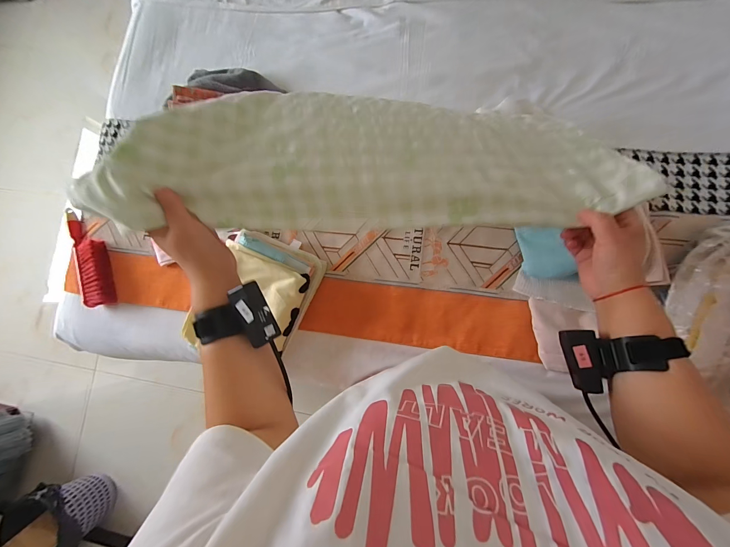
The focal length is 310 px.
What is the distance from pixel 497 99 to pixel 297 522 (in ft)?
2.763

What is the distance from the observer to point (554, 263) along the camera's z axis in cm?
65.7

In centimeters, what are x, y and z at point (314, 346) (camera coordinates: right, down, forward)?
(-11.7, 16.7, 71.5)

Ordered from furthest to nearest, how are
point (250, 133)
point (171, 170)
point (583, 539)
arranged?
point (250, 133) > point (171, 170) > point (583, 539)

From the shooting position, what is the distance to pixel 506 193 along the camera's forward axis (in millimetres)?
379

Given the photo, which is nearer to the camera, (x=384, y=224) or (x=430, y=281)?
(x=384, y=224)

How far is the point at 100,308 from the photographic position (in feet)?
2.587

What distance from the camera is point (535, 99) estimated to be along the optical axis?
2.388 feet

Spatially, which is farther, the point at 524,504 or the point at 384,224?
the point at 384,224

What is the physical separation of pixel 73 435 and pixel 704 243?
2.238 m

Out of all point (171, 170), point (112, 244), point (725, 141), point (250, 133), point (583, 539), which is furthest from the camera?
point (112, 244)

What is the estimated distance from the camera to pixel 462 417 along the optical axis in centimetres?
22.2

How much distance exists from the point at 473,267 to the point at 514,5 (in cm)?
62.0

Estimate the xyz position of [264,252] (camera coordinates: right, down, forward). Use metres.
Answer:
(-0.214, -0.045, 0.663)

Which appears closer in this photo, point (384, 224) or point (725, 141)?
point (384, 224)

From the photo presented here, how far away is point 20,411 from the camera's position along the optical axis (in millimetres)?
1267

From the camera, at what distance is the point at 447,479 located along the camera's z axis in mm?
184

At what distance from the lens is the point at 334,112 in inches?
17.12

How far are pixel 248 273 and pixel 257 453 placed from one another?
48.0cm

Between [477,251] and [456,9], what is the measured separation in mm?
597

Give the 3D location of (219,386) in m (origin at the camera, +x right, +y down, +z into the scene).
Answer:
(-0.154, 0.120, 0.329)

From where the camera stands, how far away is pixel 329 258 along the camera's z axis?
746 millimetres

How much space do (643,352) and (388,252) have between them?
49.1cm
